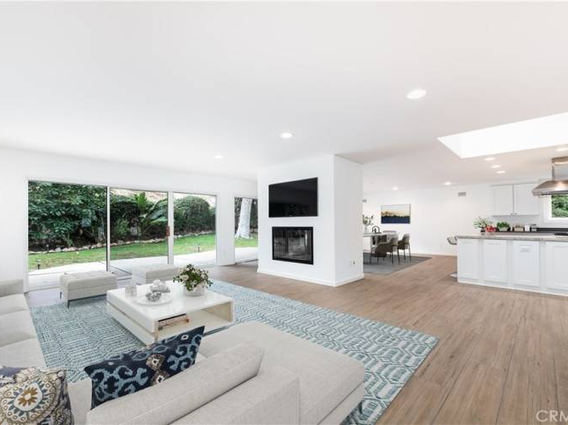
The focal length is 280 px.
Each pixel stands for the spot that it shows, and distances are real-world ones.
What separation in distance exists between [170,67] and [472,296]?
17.0ft

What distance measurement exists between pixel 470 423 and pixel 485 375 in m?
0.70

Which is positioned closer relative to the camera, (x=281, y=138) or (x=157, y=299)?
(x=157, y=299)

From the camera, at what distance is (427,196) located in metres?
10.3

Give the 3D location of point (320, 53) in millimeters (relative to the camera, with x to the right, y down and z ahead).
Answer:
(266, -1189, 2083)

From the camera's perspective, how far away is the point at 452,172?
7.43 m

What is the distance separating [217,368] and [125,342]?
212 centimetres

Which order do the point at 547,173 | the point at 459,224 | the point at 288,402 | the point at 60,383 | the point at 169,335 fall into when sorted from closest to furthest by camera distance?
the point at 60,383, the point at 288,402, the point at 169,335, the point at 547,173, the point at 459,224

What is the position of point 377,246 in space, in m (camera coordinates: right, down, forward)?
(2.42, 0.90, 7.38)

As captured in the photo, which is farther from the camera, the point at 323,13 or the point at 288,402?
the point at 323,13

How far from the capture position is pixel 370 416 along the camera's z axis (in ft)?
5.80

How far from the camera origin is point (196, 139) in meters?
4.16

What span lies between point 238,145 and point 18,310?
11.1 feet

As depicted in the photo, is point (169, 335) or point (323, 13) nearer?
point (323, 13)

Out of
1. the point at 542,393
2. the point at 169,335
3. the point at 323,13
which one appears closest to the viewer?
the point at 323,13

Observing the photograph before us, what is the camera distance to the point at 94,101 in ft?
8.98

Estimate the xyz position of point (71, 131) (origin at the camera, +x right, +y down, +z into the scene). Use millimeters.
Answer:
(-2937, -1123, 3633)

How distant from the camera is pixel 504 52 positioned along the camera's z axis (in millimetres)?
2144

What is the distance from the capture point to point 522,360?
250 centimetres

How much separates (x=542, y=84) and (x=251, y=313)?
387cm

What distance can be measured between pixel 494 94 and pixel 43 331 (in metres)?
5.36

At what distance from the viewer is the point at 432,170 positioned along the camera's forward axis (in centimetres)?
707

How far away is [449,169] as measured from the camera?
696cm
